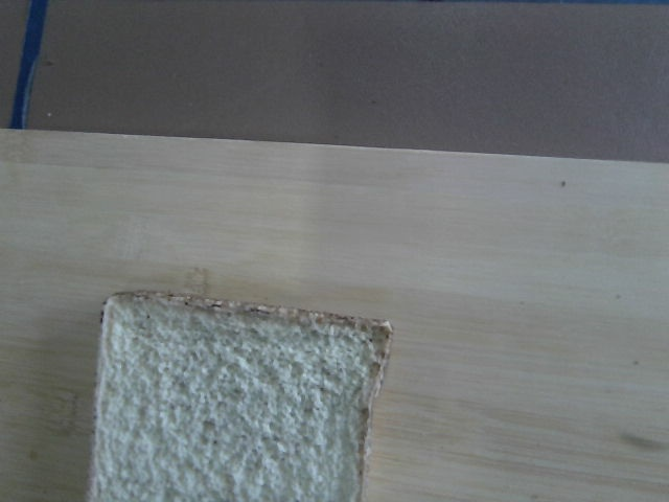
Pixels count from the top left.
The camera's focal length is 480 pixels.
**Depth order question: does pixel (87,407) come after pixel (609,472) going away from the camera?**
yes

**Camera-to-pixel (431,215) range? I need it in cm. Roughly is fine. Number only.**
19

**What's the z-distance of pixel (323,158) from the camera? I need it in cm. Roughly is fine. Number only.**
20

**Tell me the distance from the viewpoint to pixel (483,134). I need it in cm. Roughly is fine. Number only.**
20

